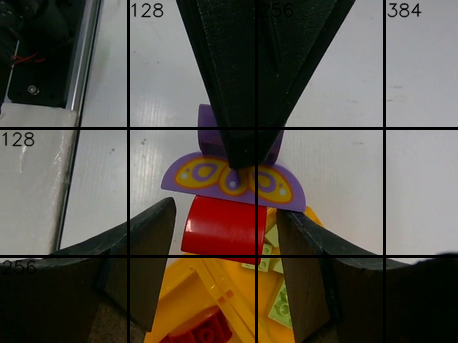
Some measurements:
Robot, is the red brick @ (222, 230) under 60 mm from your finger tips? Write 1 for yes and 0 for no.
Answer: 1
